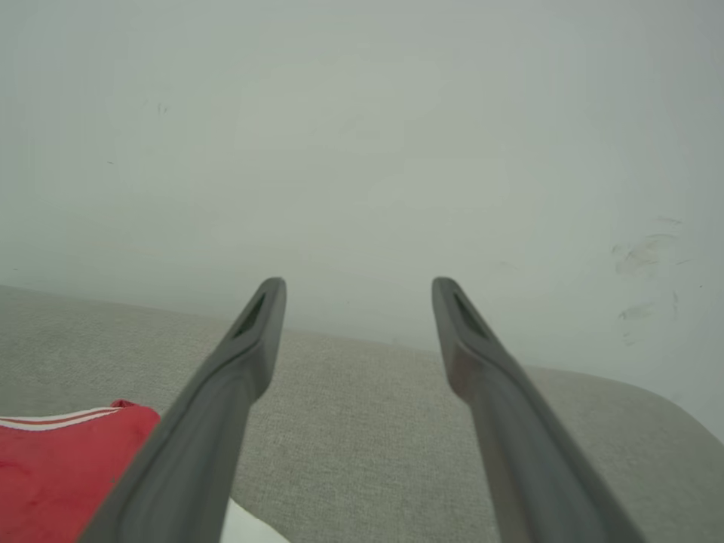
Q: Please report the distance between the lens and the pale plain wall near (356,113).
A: 50.9 centimetres.
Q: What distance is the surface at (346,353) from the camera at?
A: 41.3 centimetres.
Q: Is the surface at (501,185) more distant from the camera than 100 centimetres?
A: No.
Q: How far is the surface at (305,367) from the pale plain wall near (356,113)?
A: 35.0 centimetres.
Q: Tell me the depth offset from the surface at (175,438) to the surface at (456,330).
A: 2.3 centimetres.
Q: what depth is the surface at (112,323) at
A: 42.2 centimetres.
